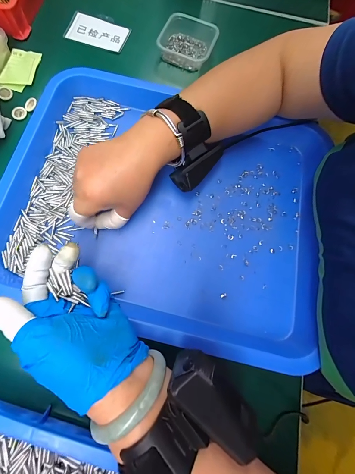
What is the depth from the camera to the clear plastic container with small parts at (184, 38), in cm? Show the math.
Edges: (160, 32), (211, 53)
Physical size parallel to the image plane ~ 8.6 cm
Size in the image = sqrt((211 - 160)**2 + (53 - 32)**2) = 55 px
Focal length ~ 250 px
Depth = focal length * physical size / size in the image = 250 * 8.6 / 55 = 39.1 cm
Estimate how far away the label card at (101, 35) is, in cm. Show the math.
Edges: (70, 24), (125, 42)
Physical size parallel to the image plane ~ 9.5 cm
Size in the image = sqrt((125 - 70)**2 + (42 - 24)**2) = 58 px
Depth = focal length * physical size / size in the image = 250 * 9.5 / 58 = 40.9 cm
